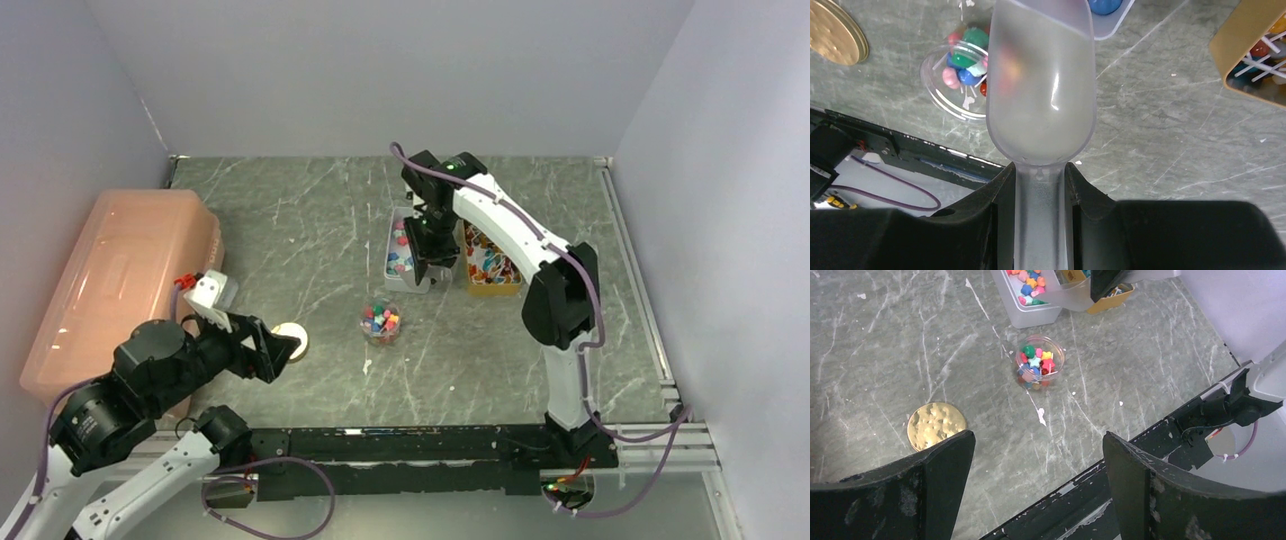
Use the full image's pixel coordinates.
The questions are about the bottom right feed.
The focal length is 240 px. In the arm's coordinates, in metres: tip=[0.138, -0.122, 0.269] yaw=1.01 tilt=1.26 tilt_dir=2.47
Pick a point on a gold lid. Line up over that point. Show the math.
Gold lid: at (936, 425)
Where the gripper would land: (988, 471)
Gap right in the picture ≈ -0.085 m
Gap up in the picture ≈ 0.064 m
Picture right, in the arm's axes = (cos(yaw), sin(yaw)) = (cos(1.01), sin(1.01)) = (0.532, 0.847)
Picture up, in the arm's axes = (-sin(yaw), cos(yaw)) = (-0.847, 0.532)
Move = gap right × picture right + gap up × picture up = -0.085 × (0.532, 0.847) + 0.064 × (-0.847, 0.532) = (-0.099, -0.038) m
New position = tip + move = (0.138, -0.122) + (-0.099, -0.038) = (0.039, -0.160) m
Length of the move = √((-0.099)² + (-0.038)²) = 0.106 m
Lined up before moving (within 0.02 m)? 0.106 ≥ 0.02, so no
